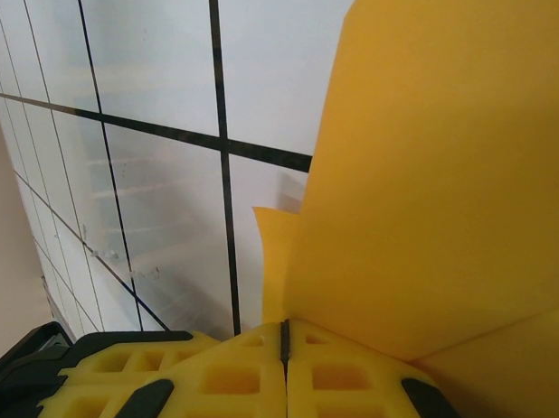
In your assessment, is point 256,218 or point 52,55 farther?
point 52,55

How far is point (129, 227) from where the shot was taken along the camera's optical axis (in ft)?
0.58

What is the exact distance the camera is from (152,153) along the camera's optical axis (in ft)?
0.44

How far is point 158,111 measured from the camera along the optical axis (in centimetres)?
12.2

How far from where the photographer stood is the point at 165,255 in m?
0.15

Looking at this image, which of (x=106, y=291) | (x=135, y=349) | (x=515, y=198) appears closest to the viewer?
(x=515, y=198)

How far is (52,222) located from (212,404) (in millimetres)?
366

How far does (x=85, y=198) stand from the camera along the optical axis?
9.04 inches

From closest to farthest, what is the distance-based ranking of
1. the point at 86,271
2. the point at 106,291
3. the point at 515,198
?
the point at 515,198, the point at 106,291, the point at 86,271

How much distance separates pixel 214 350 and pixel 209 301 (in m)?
0.06

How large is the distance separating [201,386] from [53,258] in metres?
0.44

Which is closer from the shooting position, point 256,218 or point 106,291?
point 256,218

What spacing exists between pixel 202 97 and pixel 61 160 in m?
0.20

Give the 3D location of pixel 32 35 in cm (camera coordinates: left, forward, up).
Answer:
(15.6, 22.3, 11.0)

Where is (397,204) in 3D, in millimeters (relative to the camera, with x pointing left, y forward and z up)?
(-20, 62, 1)

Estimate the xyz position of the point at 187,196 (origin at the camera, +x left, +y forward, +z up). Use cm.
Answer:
(3.2, 12.3, 0.4)

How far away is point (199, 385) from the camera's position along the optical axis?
63 mm

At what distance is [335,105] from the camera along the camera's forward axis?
66 millimetres

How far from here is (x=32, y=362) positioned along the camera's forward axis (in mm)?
113

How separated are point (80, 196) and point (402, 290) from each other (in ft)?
0.77

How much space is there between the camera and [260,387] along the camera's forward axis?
0.06 m
